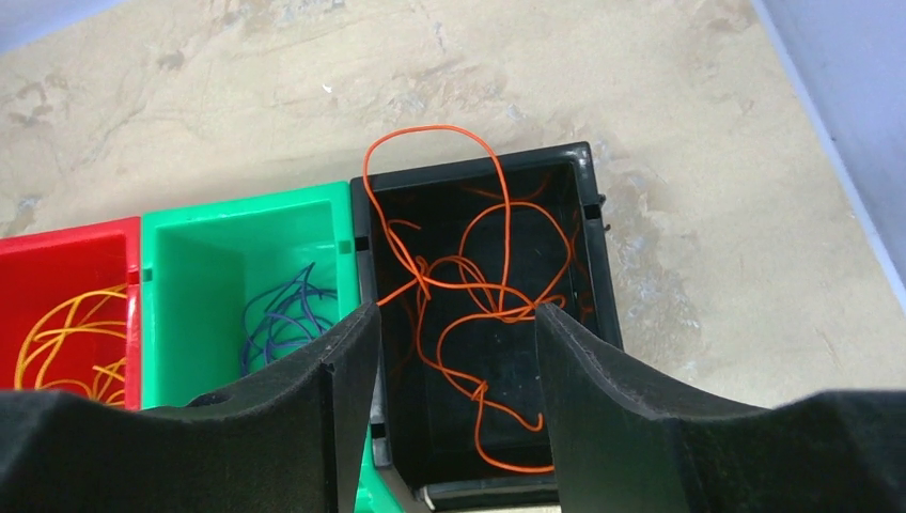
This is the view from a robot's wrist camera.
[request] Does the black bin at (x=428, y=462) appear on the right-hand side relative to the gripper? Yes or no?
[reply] No.
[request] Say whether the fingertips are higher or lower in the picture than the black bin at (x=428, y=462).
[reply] Higher.
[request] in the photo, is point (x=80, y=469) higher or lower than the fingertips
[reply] Lower.
